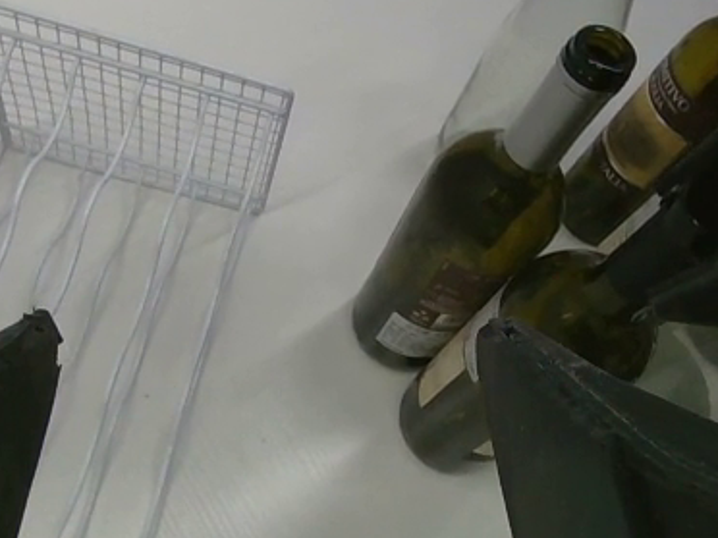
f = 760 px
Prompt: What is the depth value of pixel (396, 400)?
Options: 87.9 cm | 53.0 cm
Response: 53.0 cm

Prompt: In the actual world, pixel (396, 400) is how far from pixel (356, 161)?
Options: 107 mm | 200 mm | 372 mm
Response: 200 mm

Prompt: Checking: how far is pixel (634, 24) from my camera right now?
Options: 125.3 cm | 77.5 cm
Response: 77.5 cm

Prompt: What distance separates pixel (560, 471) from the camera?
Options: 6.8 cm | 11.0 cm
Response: 11.0 cm

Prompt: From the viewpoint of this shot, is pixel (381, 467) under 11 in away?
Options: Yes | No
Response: No

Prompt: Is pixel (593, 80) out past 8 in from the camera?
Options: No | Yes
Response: Yes

